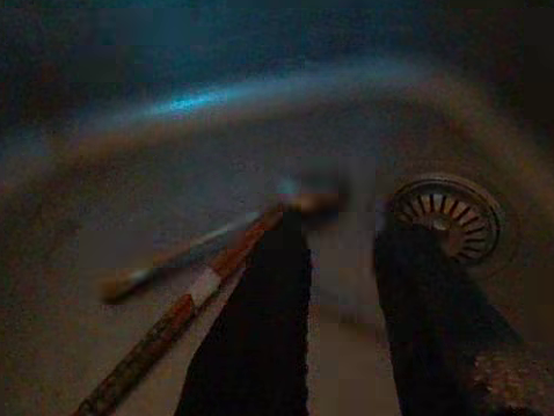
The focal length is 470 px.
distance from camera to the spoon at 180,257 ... 32.6 centimeters
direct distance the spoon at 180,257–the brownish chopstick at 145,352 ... 6.7 centimeters
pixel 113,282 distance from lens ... 31.6 centimeters
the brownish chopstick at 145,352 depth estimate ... 28.6 centimeters
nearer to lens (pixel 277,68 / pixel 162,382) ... pixel 162,382
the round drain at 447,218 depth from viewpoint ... 34.6 centimeters
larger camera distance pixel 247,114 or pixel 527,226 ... pixel 247,114
